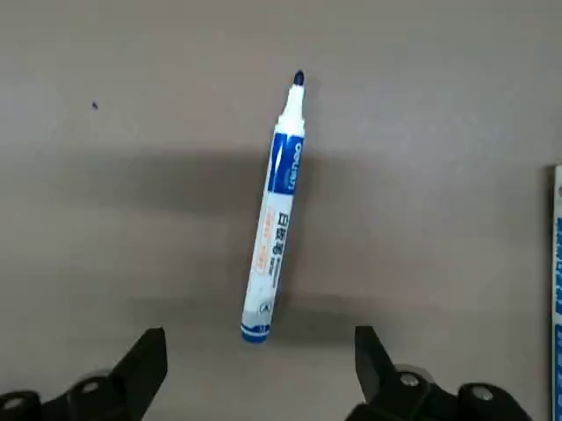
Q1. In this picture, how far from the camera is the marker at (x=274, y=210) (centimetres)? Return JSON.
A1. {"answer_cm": 16.5}

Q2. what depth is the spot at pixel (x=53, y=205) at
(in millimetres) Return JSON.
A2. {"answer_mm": 188}

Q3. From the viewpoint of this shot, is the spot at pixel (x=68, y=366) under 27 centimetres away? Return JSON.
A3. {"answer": true}

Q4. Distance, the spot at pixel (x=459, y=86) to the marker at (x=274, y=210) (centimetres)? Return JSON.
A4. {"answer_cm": 10.6}

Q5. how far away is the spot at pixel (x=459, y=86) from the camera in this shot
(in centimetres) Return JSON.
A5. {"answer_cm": 16.0}

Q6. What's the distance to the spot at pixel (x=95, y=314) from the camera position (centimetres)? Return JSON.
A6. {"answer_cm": 19.5}

